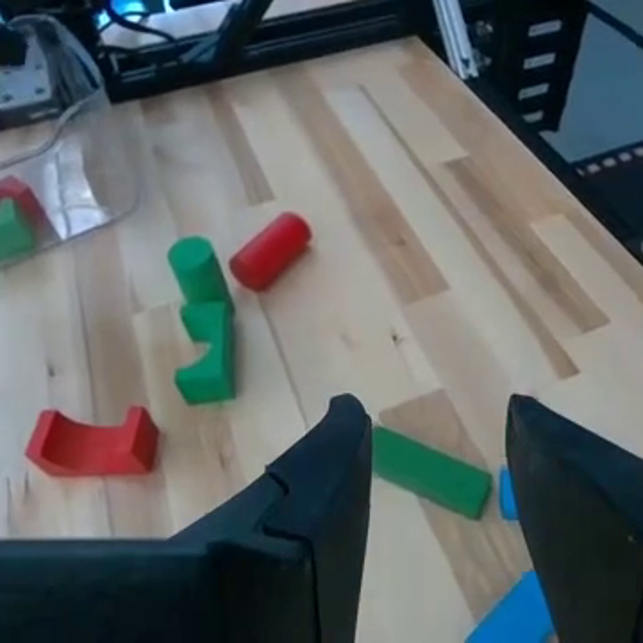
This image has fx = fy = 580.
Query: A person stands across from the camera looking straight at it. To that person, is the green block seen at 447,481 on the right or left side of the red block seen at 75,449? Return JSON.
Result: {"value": "left"}
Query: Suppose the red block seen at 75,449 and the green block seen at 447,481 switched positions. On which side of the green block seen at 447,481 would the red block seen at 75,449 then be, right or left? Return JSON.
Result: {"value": "right"}
